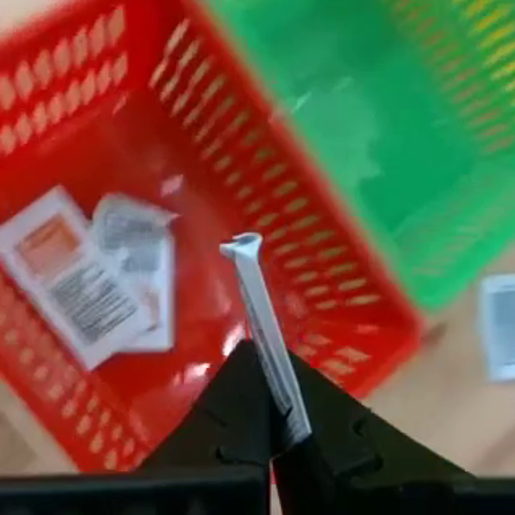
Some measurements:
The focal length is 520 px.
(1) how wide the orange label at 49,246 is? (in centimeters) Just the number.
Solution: 2.1
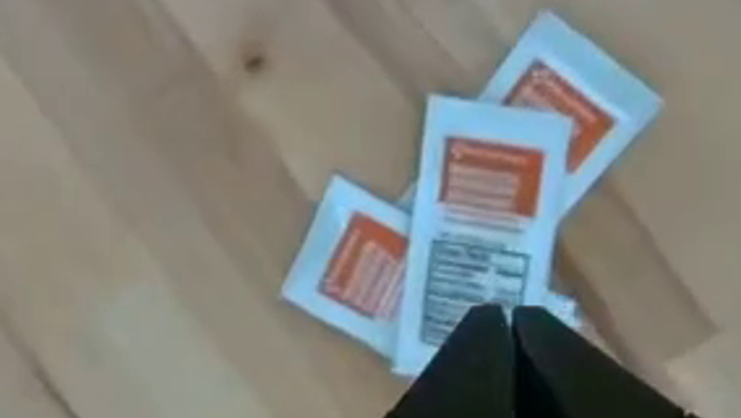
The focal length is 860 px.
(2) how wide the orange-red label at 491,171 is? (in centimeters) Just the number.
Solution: 2.1
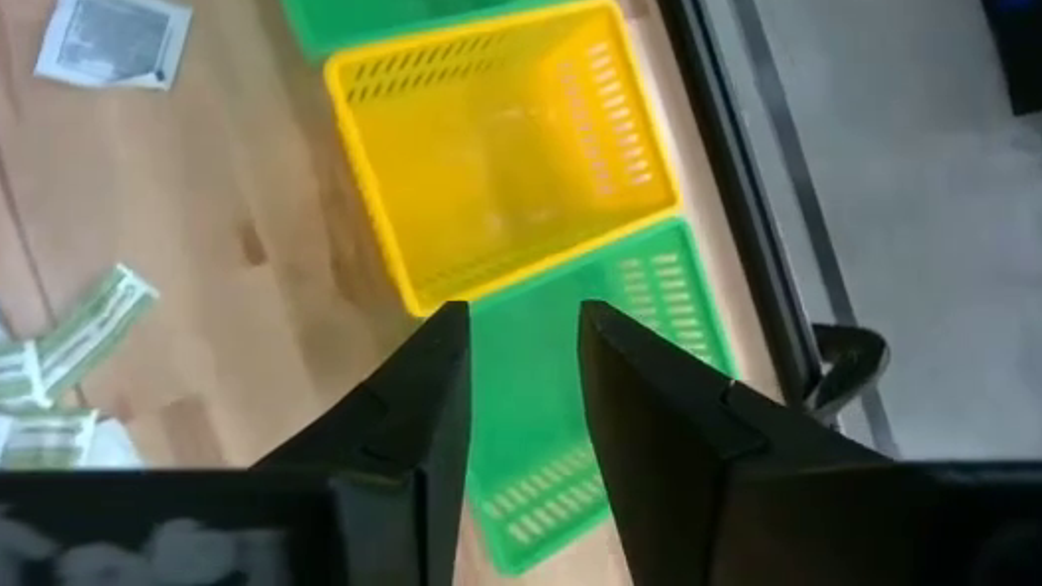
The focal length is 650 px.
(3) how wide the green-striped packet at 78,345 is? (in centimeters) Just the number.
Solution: 2.2
